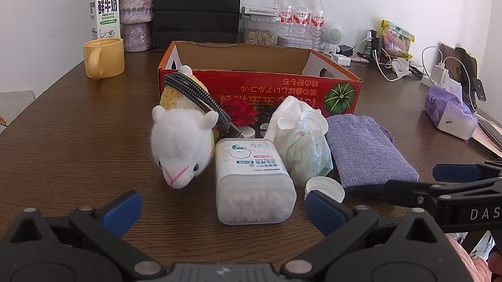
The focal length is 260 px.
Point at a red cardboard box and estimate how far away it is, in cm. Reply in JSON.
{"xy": [253, 73], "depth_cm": 36.0}
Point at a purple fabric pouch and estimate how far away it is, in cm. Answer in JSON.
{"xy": [366, 156], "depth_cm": 25.8}
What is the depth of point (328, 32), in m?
0.823
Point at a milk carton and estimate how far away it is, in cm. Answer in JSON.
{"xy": [103, 3], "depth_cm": 60.1}
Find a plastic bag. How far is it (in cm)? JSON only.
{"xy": [303, 148], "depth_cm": 24.4}
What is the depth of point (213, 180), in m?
0.264
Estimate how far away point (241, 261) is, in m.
0.183
